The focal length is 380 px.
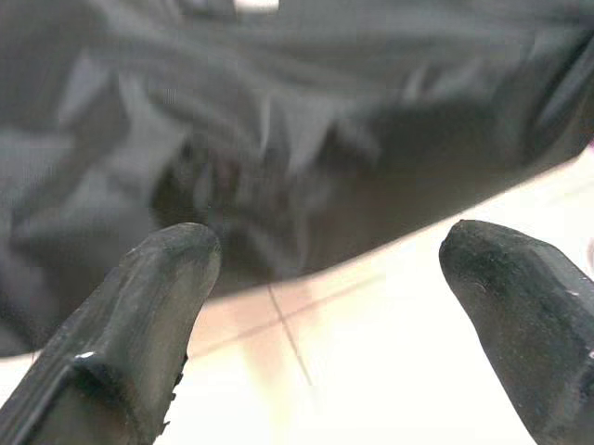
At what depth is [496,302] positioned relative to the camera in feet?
0.250

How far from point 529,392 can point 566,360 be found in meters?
0.012

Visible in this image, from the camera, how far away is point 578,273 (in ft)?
0.216

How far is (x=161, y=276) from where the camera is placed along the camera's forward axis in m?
0.068

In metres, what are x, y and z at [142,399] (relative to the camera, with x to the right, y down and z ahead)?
(-0.027, 0.030, 0.063)

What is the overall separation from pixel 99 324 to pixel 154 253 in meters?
0.018

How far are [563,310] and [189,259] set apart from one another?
0.224 ft

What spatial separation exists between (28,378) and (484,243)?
8.7cm

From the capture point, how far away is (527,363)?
67mm

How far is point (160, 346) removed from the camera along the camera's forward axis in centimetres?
6.7

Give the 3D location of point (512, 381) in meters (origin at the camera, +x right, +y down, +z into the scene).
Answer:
(0.041, 0.031, 0.072)

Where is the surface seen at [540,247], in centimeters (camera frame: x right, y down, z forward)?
(4.6, 0.5, 7.3)

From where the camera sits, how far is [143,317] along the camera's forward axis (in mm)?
61

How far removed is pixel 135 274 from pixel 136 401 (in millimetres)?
21

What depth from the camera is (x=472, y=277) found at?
0.086 m

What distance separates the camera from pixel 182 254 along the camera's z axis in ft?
0.252

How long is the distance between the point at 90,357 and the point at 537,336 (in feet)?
0.236

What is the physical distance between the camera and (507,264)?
0.073 meters
